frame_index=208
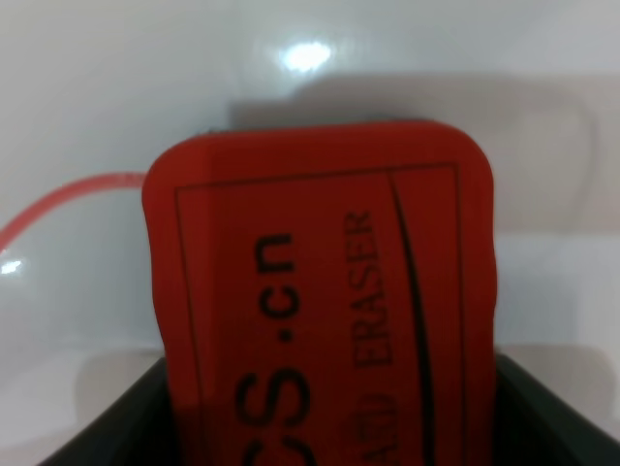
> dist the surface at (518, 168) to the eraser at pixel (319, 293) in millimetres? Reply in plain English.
Taking depth into account, the surface at (518, 168) and the eraser at pixel (319, 293) are 44 millimetres apart.
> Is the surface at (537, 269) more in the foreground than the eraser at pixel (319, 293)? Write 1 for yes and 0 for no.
0
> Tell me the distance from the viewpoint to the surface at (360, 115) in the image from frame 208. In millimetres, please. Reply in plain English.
The camera is separated from the surface at (360, 115) in the image from frame 208 by 100 millimetres.
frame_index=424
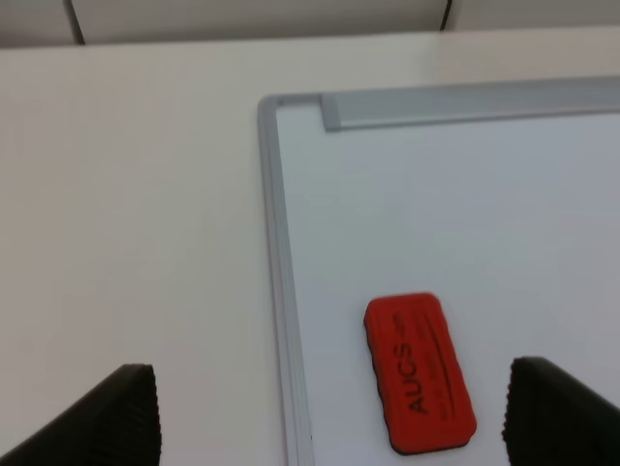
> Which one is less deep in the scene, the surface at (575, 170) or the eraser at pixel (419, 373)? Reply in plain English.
Between the surface at (575, 170) and the eraser at pixel (419, 373), the lens is nearest to the eraser at pixel (419, 373).
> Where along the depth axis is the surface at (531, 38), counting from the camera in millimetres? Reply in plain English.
The distance from the camera to the surface at (531, 38) is 634 millimetres.
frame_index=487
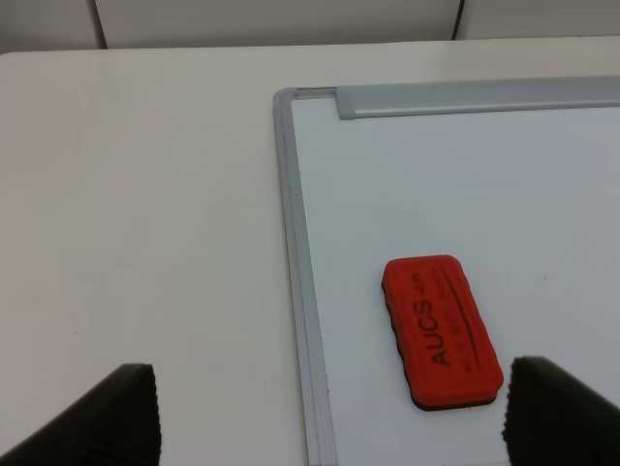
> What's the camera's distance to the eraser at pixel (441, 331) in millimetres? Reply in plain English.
The eraser at pixel (441, 331) sits 398 millimetres from the camera.
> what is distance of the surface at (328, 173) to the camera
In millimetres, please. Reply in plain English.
Measured from the camera, the surface at (328, 173) is 522 millimetres away.
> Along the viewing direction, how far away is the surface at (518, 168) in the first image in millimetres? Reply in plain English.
The surface at (518, 168) in the first image sits 104 millimetres from the camera.
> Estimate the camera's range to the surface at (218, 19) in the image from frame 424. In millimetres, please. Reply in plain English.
The distance between the camera and the surface at (218, 19) in the image from frame 424 comes out to 604 millimetres.
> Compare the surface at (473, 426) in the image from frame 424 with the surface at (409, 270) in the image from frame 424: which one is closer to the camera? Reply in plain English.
Of the surface at (473, 426) in the image from frame 424 and the surface at (409, 270) in the image from frame 424, the shallower in depth is the surface at (473, 426) in the image from frame 424.
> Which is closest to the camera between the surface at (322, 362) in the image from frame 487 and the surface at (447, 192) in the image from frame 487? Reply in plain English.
Between the surface at (322, 362) in the image from frame 487 and the surface at (447, 192) in the image from frame 487, the lens is nearest to the surface at (322, 362) in the image from frame 487.
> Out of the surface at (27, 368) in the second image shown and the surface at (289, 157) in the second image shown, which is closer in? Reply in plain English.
Of the surface at (27, 368) in the second image shown and the surface at (289, 157) in the second image shown, the shallower in depth is the surface at (27, 368) in the second image shown.
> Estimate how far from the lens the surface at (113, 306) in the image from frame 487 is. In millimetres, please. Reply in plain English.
From the lens, the surface at (113, 306) in the image from frame 487 is about 428 millimetres away.
